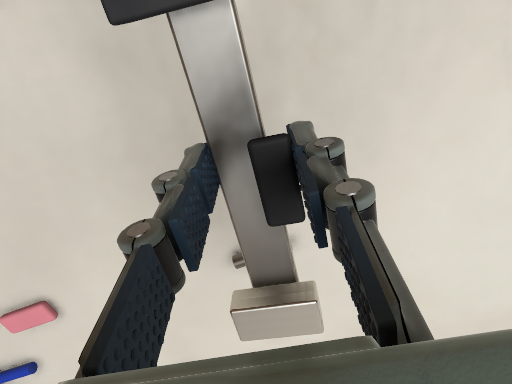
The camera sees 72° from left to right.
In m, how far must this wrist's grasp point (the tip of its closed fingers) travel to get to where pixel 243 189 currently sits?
0.022

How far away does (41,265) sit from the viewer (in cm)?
41.0

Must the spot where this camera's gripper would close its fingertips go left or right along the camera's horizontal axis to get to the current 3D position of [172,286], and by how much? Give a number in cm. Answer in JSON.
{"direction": "left", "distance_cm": 2.7}

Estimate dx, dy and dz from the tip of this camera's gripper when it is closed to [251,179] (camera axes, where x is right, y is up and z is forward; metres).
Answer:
(0.000, -0.003, 0.017)

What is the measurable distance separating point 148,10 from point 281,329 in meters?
0.177

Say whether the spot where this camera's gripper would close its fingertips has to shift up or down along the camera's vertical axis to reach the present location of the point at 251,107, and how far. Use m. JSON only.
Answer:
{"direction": "up", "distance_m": 0.030}

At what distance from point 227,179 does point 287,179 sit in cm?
3.8

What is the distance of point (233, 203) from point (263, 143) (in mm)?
50

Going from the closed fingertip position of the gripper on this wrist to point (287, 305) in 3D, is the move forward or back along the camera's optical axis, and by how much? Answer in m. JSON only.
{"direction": "forward", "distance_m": 0.030}

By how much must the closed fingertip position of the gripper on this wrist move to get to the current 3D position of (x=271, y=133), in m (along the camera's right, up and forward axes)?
(0.017, 0.045, 0.162)

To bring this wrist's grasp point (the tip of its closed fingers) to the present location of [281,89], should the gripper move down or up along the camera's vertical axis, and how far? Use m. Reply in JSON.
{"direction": "up", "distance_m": 0.081}

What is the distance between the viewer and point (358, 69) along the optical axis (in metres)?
0.304

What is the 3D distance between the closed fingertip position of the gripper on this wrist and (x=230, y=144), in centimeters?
1.9

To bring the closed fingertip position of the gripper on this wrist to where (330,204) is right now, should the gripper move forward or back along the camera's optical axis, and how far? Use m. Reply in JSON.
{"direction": "back", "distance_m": 0.061}

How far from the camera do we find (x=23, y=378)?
0.513m

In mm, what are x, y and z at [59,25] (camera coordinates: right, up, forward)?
(-160, 136, 288)

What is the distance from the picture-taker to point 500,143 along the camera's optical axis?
1.106ft

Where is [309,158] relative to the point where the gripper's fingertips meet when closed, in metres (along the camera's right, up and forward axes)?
(0.023, 0.003, -0.032)

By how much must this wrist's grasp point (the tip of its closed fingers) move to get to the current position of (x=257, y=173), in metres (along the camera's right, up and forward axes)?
(0.003, -0.001, -0.006)

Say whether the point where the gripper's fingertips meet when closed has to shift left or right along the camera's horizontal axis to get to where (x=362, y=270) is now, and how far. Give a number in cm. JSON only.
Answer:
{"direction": "right", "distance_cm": 2.6}
